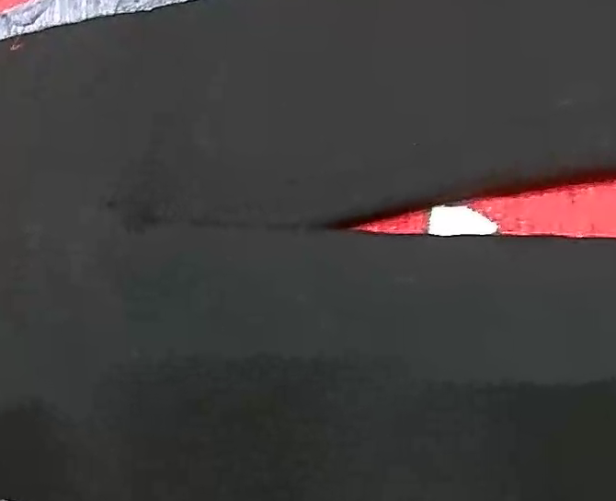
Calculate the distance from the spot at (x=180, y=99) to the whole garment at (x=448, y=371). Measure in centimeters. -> Approximately 19 cm
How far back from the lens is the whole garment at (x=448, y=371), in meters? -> Approximately 0.18 m
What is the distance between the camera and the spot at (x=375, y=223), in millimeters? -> Approximately 215 mm
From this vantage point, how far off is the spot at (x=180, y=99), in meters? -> Approximately 0.28 m
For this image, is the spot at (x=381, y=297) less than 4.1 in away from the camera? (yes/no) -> No
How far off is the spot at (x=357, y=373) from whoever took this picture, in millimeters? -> Approximately 190 mm
